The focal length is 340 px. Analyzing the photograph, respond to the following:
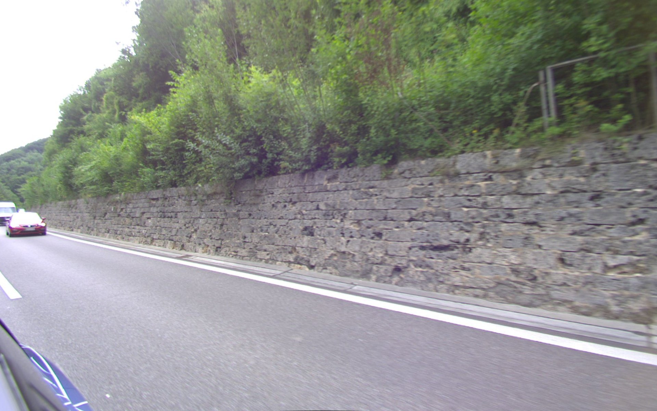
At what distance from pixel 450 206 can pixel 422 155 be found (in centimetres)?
127

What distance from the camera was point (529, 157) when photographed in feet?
16.9

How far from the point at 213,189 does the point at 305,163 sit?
14.2 ft

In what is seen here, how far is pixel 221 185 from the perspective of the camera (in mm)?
10828

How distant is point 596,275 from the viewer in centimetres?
432

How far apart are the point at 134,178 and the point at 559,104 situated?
17469mm

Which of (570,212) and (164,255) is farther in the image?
(164,255)

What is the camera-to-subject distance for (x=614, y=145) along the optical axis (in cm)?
451

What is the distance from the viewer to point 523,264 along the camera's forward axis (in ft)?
16.0

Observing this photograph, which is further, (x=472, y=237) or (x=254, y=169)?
(x=254, y=169)

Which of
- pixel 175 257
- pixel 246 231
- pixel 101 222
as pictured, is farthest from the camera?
pixel 101 222

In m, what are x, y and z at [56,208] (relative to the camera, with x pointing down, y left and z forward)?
(0.33, 23.34, 29.90)

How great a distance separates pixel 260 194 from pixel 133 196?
10.1 m

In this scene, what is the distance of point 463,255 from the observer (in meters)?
5.46

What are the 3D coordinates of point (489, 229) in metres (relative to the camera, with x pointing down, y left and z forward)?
(0.38, -2.58, 5.28)

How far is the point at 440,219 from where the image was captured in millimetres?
5831

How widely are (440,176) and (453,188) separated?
33cm

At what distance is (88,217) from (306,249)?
19531 millimetres

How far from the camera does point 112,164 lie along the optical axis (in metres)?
18.0

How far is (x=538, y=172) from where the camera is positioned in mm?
5027

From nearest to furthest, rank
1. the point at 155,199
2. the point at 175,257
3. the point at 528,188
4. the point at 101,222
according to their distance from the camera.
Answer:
the point at 528,188 < the point at 175,257 < the point at 155,199 < the point at 101,222

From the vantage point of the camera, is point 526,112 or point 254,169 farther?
point 254,169

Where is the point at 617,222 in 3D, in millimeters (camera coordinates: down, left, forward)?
(228, -3722, 4327)
